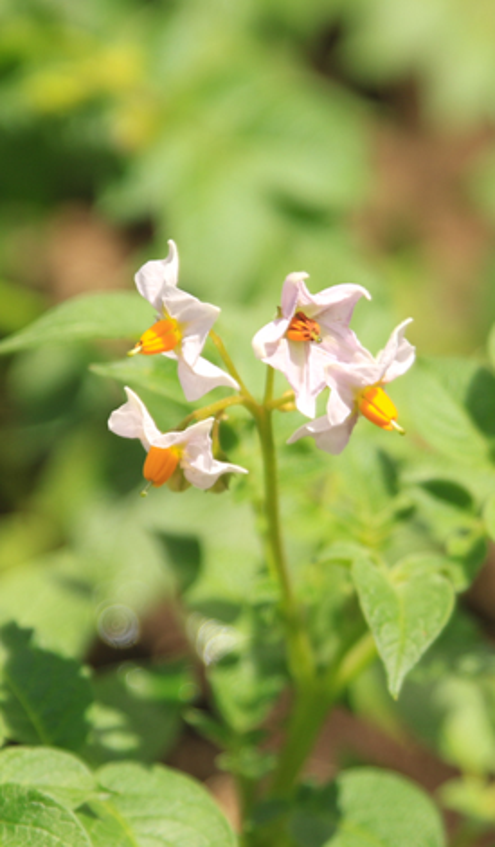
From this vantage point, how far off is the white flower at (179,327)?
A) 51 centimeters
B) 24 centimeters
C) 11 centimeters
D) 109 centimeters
B) 24 centimeters
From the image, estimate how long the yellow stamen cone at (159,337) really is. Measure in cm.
1 centimeter.
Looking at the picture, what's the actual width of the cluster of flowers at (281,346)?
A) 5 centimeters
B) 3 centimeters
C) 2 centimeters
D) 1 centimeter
A) 5 centimeters
